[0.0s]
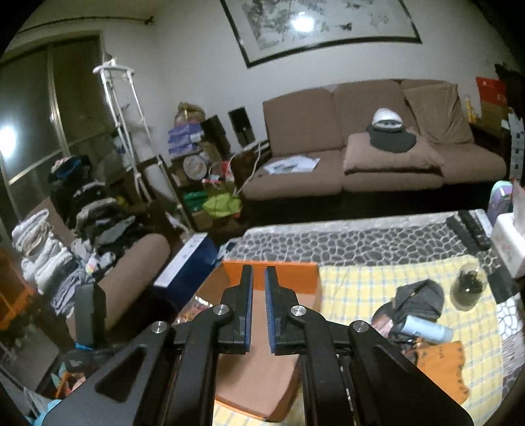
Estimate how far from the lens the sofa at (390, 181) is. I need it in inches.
Somewhere near 33.0 inches.

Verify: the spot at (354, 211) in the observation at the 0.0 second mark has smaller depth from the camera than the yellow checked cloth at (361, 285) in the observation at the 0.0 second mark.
no

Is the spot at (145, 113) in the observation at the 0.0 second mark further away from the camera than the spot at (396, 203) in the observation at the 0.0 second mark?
yes

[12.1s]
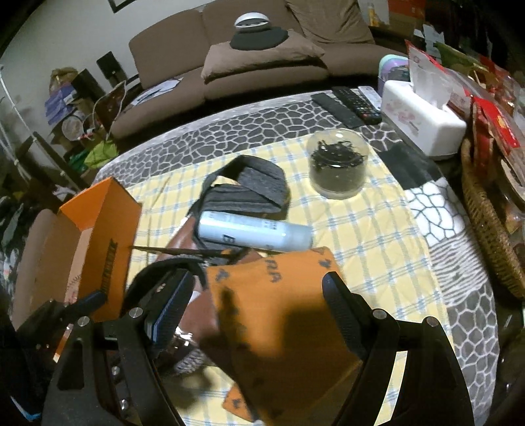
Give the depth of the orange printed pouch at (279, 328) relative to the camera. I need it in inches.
Somewhere near 5.9 inches.

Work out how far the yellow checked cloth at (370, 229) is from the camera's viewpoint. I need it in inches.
Its depth is about 8.8 inches.

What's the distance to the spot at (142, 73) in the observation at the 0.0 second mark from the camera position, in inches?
Estimated at 55.5 inches.

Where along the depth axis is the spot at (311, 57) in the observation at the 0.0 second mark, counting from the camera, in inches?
I'd say 50.0 inches.

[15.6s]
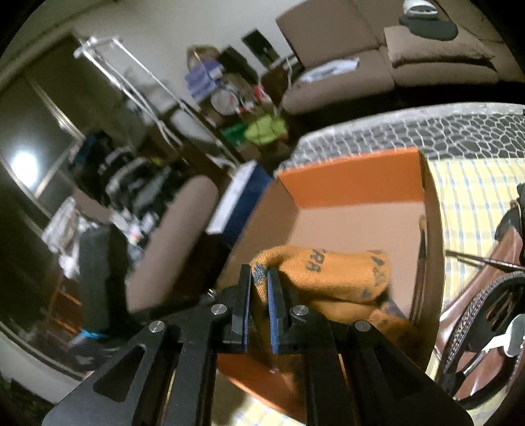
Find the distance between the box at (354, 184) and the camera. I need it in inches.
10.6 inches or so.

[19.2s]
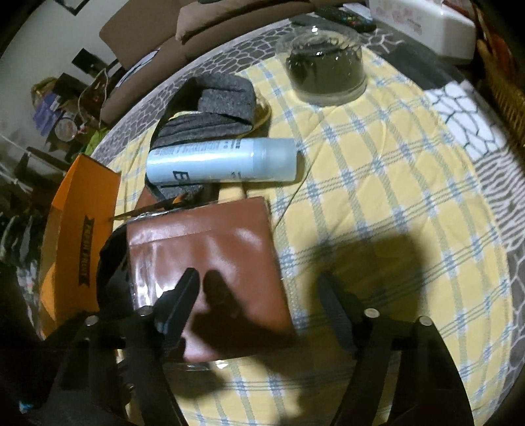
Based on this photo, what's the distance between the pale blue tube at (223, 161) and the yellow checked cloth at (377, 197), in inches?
My estimate is 4.5 inches.

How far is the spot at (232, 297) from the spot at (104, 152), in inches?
The distance is about 21.2 inches.

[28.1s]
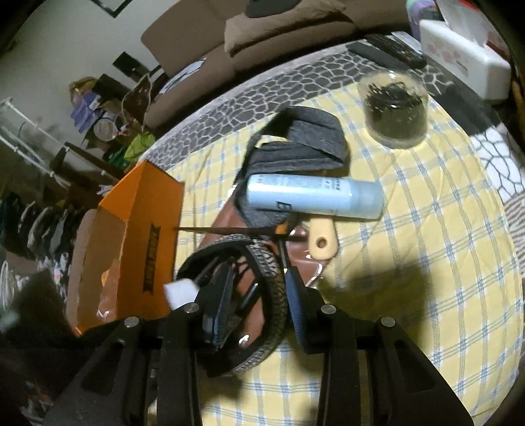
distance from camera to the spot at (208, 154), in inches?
13.8 inches or so.

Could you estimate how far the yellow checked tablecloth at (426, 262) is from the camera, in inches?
5.0 inches.

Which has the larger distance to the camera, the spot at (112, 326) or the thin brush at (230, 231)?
The thin brush at (230, 231).

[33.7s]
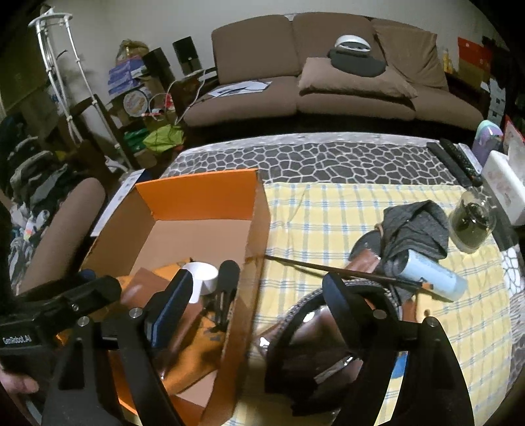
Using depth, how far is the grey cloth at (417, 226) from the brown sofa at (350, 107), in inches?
29.8 inches

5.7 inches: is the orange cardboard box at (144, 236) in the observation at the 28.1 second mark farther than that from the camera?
yes

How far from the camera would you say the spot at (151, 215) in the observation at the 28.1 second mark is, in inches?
Roughly 10.2 inches.

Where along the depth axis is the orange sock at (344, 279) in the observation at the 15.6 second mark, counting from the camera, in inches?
That's 4.9 inches.

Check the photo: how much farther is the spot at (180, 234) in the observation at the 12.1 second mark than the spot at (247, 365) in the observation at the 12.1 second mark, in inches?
Roughly 5.1 inches.

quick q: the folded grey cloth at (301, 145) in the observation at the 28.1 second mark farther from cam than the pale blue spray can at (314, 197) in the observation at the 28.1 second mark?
yes

